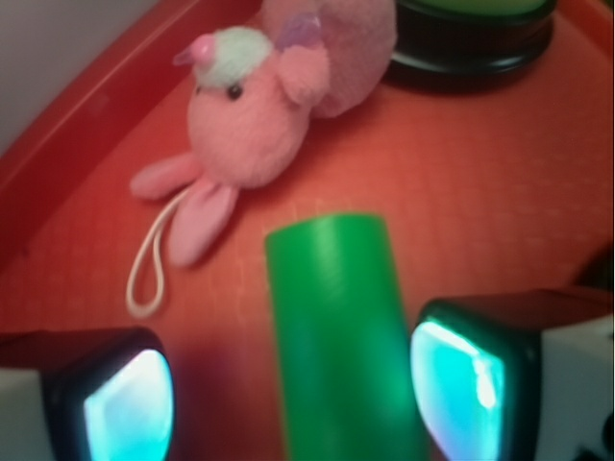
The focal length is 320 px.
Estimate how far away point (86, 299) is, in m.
0.096
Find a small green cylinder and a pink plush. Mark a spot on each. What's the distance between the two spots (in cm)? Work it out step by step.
Small green cylinder: at (340, 321), depth ≈ 6.5 cm
Pink plush: at (323, 60), depth ≈ 7.3 cm
Gap across the image ≈ 5.9 cm
Depth gap = 7.3 - 6.5 = 0.8 cm
Total distance = √(gap across the image² + depth gap²) = √(5.9² + 0.8²) = 6.0 cm
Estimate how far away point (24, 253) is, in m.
0.101
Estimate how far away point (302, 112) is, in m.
0.079
